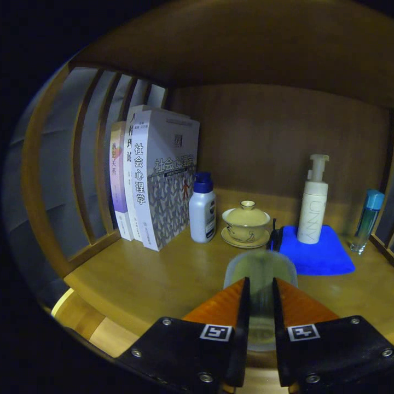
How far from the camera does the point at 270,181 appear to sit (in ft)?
1.12

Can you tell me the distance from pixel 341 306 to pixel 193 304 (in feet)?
0.60

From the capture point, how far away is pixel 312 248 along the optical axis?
0.23m

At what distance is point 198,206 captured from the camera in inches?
11.24

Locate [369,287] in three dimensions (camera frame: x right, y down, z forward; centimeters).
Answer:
(22.5, 15.3, 13.0)

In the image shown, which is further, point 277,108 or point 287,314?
point 277,108

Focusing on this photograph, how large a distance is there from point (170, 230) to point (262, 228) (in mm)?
163

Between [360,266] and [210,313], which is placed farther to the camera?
[360,266]

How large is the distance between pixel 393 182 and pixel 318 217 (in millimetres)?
210

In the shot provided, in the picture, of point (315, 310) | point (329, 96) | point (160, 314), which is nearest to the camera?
point (315, 310)

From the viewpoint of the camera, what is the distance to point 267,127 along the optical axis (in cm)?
31.4

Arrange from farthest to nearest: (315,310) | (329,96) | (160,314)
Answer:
(329,96)
(160,314)
(315,310)

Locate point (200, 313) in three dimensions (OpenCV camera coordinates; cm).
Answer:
(-0.5, 7.7, 8.5)

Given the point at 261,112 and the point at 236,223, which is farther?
the point at 261,112

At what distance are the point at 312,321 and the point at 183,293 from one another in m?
0.17

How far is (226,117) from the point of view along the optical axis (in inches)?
13.47

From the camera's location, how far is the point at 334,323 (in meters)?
0.04

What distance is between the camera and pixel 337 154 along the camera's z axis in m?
0.27

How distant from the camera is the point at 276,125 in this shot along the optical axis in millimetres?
305

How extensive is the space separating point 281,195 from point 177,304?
11.92 inches

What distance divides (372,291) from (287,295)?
0.19 m

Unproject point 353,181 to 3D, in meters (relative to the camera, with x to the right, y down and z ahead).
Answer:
(0.315, -0.042, 0.265)

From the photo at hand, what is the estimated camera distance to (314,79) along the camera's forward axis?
0.20 m
